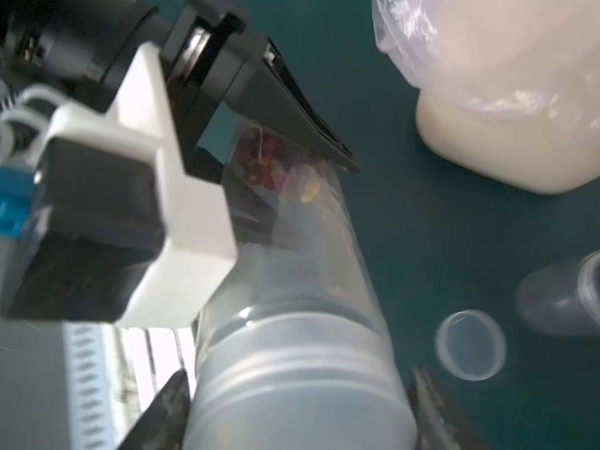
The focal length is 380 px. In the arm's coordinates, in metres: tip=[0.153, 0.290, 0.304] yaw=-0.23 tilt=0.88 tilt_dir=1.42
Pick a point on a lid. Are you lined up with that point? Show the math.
Lid: at (296, 434)
Going straight down, the gripper lands at: (296, 393)
Error right in the image: about 0.001 m
Error up in the image: about -0.007 m
Image right, in the arm's axes = (cos(yaw), sin(yaw)) = (cos(-0.23), sin(-0.23)) = (0.974, -0.228)
Image up, in the arm's axes = (-sin(yaw), cos(yaw)) = (0.228, 0.974)
Move = error right * image right + error up * image up = 0.001 * (0.974, -0.228) + (-0.007) * (0.228, 0.974) = (-0.001, -0.007) m
Goal = tip + move = (0.153, 0.290) + (-0.001, -0.007) = (0.152, 0.283) m
Length of the move = sqrt((-0.001)^2 + (-0.007)^2) = 0.007 m
Lined up (within 0.02 m)? 0.007 < 0.02, so yes
